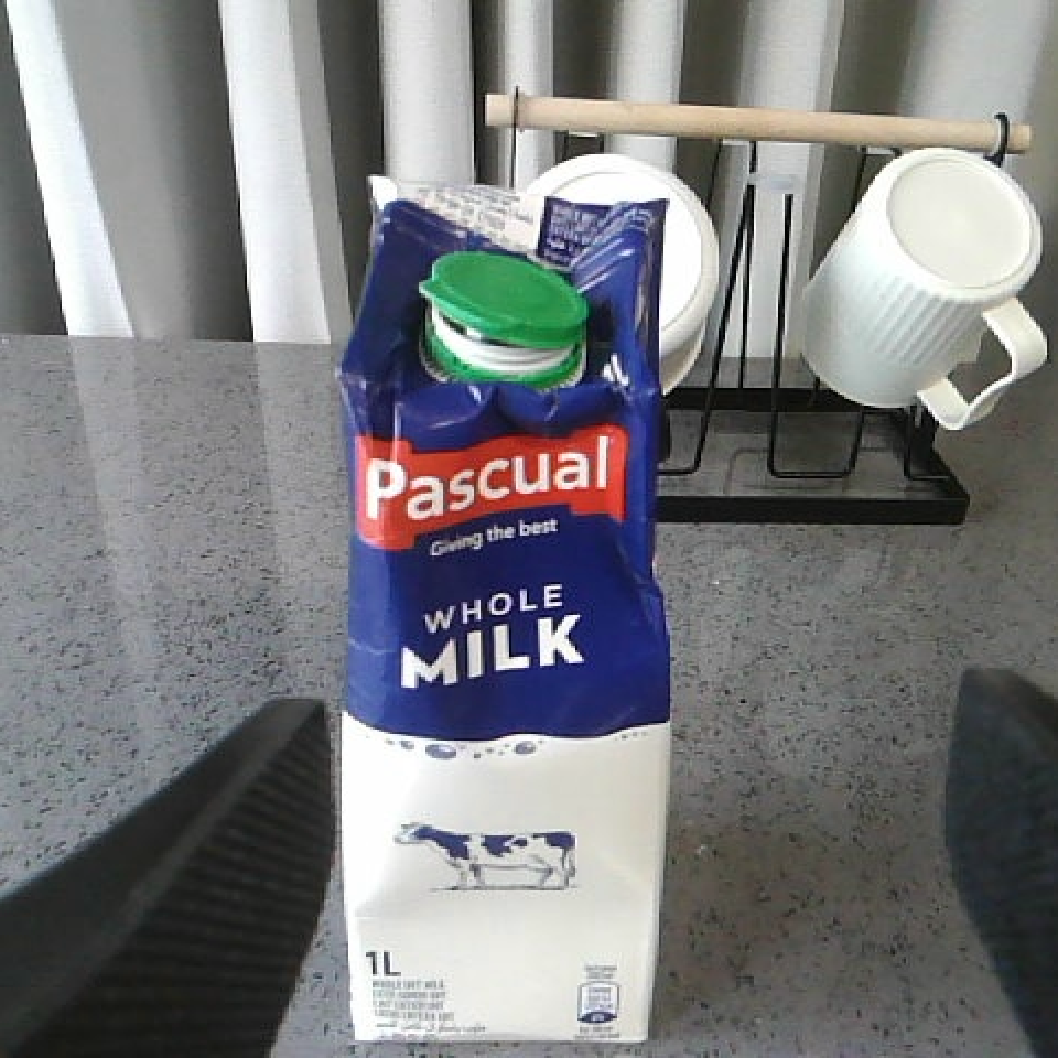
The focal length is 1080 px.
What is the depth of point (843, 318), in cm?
47.1
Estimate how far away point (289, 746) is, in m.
0.095
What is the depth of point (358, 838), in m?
0.230
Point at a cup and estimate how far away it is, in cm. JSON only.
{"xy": [937, 247], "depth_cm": 43.3}
